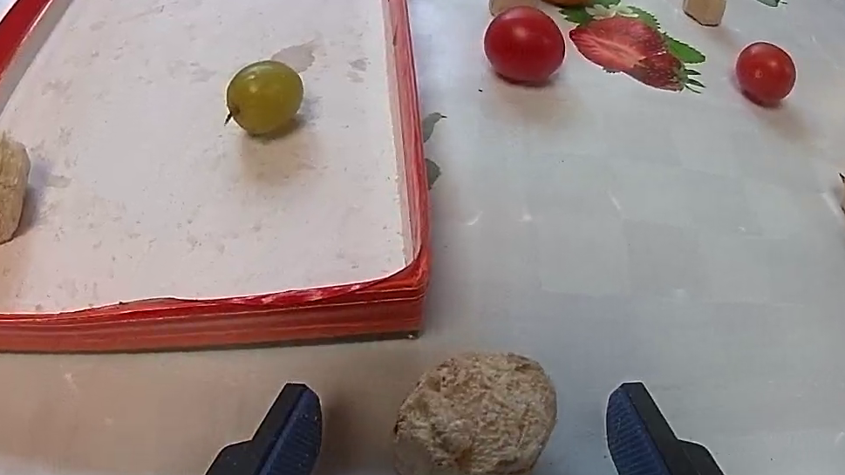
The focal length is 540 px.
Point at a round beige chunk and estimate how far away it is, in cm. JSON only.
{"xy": [474, 437], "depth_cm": 10.9}
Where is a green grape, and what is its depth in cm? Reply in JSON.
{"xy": [264, 98], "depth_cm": 16.6}
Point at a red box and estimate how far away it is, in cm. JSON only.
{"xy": [405, 103], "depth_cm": 16.7}
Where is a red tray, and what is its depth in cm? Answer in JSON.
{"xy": [401, 29], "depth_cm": 18.6}
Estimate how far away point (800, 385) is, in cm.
15.1
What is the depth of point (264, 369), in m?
0.137
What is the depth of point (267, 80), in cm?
16.7
